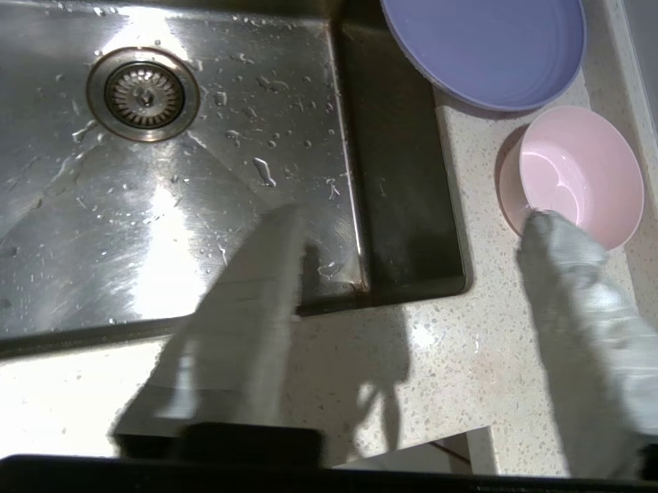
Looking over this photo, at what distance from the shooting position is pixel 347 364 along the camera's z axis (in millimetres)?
304

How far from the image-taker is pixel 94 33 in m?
0.553

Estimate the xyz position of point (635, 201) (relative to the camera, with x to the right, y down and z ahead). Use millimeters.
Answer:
(262, -38, 350)

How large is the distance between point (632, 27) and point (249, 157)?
43.8 centimetres

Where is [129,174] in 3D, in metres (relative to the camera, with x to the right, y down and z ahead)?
(-0.228, -0.083, 0.529)

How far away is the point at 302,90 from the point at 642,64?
391 millimetres

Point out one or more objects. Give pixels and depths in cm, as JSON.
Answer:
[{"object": "lavender plate", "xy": [484, 48], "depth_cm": 36.5}, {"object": "counter", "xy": [450, 357], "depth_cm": 32.1}]

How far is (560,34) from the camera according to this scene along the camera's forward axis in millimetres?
382

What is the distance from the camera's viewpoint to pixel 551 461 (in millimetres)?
317

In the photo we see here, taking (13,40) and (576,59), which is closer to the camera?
(576,59)

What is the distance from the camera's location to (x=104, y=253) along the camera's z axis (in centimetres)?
50.6

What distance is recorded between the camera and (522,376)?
0.327 metres

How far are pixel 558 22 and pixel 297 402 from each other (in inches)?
15.73

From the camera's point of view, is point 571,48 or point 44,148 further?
point 44,148

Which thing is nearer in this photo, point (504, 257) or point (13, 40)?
point (504, 257)

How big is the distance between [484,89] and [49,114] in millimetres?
477

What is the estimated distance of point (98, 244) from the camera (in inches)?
19.95

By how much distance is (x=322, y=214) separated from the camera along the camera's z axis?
1.813 feet
